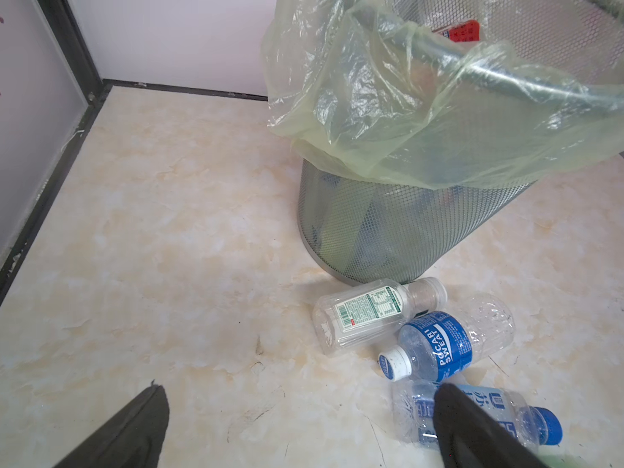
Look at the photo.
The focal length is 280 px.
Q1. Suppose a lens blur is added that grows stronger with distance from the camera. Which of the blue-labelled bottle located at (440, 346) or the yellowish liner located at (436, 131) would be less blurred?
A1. the yellowish liner

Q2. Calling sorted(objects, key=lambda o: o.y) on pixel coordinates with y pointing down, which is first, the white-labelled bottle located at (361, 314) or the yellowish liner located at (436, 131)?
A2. the yellowish liner

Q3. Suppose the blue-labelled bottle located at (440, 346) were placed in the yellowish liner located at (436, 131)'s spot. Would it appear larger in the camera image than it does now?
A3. yes

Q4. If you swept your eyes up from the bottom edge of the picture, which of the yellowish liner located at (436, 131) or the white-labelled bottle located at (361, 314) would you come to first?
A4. the white-labelled bottle

